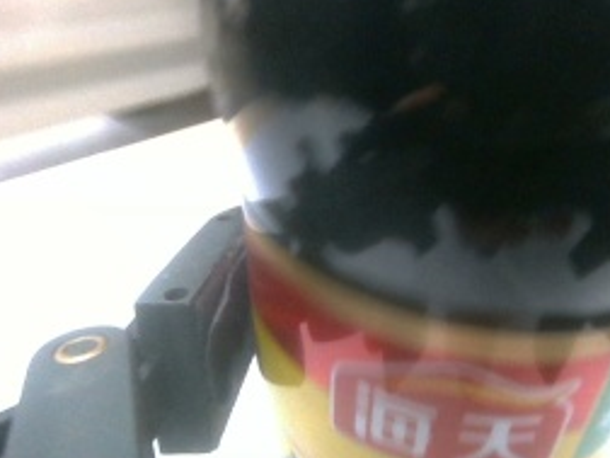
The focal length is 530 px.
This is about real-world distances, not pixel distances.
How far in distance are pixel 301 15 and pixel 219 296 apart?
0.050 metres

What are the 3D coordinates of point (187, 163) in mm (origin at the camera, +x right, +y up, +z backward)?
(-82, 47, -393)

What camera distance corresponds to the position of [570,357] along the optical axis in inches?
1.74

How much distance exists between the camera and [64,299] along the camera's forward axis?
0.254 m

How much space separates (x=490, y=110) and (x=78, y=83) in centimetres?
153.0

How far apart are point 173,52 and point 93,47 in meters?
0.223

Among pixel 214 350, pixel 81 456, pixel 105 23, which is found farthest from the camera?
pixel 105 23

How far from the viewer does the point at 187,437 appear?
7.8 centimetres

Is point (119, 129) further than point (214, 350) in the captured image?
Yes

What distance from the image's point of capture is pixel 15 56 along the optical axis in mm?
1286

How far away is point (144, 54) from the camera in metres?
1.485

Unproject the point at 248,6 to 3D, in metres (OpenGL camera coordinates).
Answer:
(-0.004, 0.017, -0.041)

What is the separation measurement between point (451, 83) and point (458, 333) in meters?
0.021

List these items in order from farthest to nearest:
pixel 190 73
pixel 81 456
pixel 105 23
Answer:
pixel 190 73 > pixel 105 23 > pixel 81 456

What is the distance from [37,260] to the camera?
278 millimetres

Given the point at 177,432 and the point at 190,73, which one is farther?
the point at 190,73

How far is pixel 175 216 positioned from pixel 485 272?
11.03 inches

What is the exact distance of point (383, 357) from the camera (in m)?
0.048

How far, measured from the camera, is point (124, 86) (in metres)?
1.493

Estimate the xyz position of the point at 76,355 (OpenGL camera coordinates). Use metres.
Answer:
(-0.028, -0.016, -0.071)

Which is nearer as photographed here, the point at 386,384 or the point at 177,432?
the point at 386,384

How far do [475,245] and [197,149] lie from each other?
38.9 cm

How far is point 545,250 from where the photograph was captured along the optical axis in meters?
0.039
